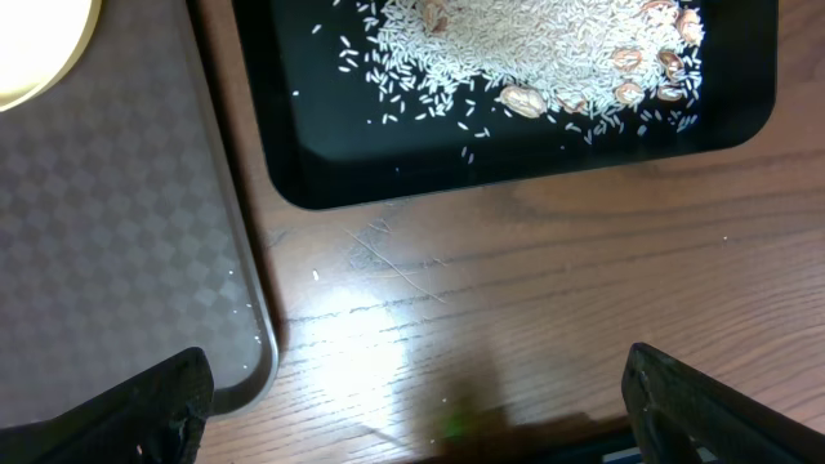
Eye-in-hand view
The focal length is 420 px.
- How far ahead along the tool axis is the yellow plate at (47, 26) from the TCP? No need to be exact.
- 19 centimetres
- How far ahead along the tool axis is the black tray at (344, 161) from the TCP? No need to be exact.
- 18 centimetres
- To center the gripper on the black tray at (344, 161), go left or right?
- left
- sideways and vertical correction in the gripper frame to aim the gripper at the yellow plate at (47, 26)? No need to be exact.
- left 21 centimetres, then up 8 centimetres
